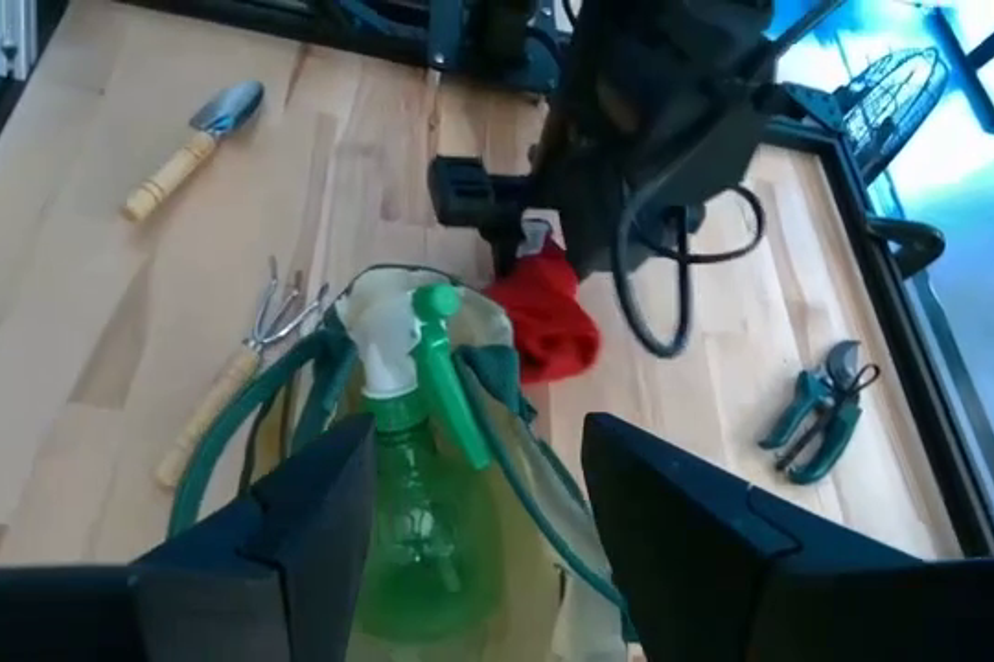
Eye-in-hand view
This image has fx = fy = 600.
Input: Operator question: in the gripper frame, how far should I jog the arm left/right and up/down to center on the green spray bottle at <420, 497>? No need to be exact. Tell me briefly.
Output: Move 0.02 metres to the left and 0.09 metres down.
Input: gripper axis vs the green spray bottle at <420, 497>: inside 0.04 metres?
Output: no
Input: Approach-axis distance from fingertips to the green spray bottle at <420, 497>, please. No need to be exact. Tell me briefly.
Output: 0.11 metres or so.
